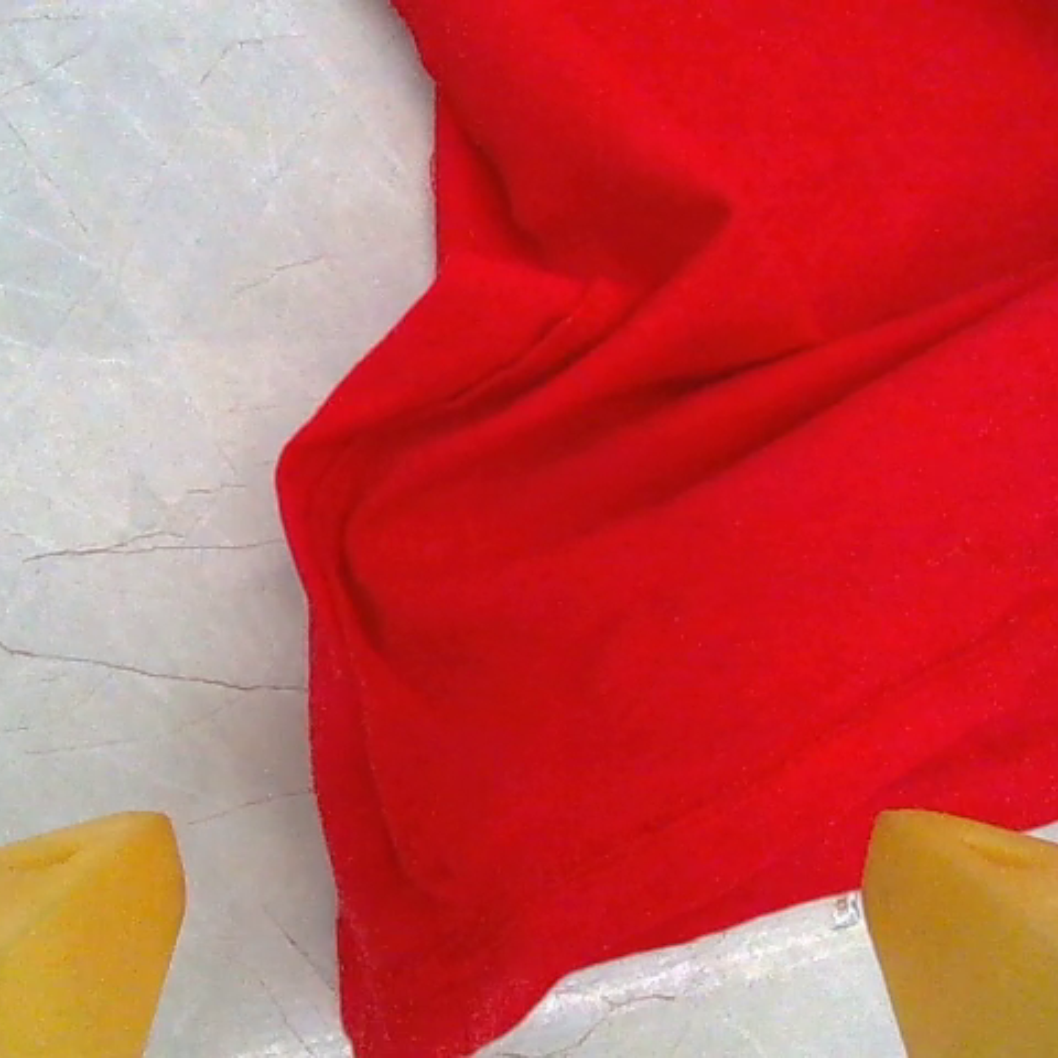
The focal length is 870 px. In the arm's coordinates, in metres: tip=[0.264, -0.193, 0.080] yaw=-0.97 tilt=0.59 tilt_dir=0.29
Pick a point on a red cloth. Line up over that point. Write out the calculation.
Red cloth: at (772, 497)
Where the gripper would land: (456, 773)
Error right in the picture ≈ 0.055 m
Error up in the picture ≈ 0.047 m
Picture right, in the arm's axes = (cos(yaw), sin(yaw)) = (cos(-0.97), sin(-0.97)) = (0.565, -0.825)
Picture up, in the arm's axes = (-sin(yaw), cos(yaw)) = (0.825, 0.565)
Move = error right × picture right + error up × picture up = 0.055 × (0.565, -0.825) + 0.047 × (0.825, 0.565) = (0.070, -0.019) m
New position = tip + move = (0.264, -0.193) + (0.070, -0.019) = (0.334, -0.212) m
Length of the move = √(0.070² + (-0.019)²) = 0.073 m
Already lined up (within 0.02 m)? 0.073 ≥ 0.02, so no
